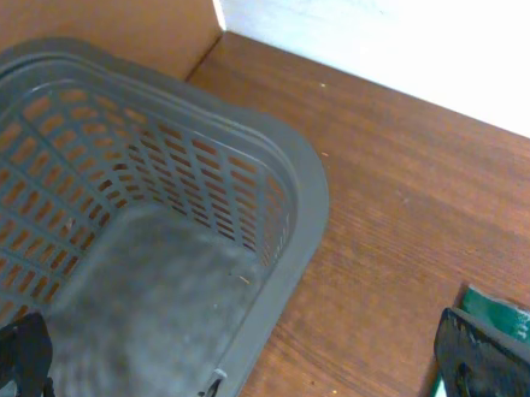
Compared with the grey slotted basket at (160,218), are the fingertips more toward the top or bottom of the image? The fingertips are nearer the bottom of the image than the grey slotted basket at (160,218).
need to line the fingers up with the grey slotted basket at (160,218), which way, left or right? From what I can see, left.
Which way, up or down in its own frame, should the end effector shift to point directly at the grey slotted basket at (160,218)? It's down.
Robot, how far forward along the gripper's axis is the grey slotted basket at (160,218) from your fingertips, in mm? Around 391 millimeters forward.
